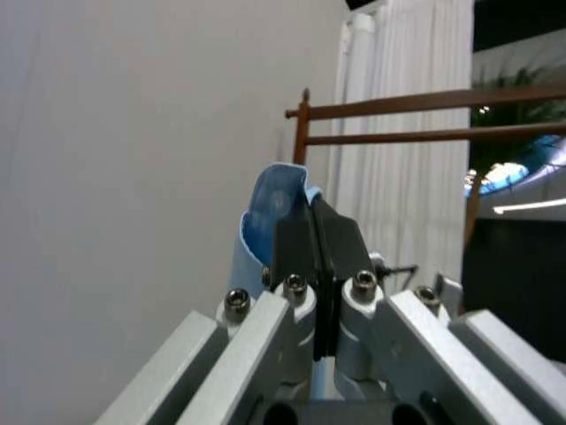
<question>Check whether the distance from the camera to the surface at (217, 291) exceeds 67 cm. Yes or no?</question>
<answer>yes</answer>
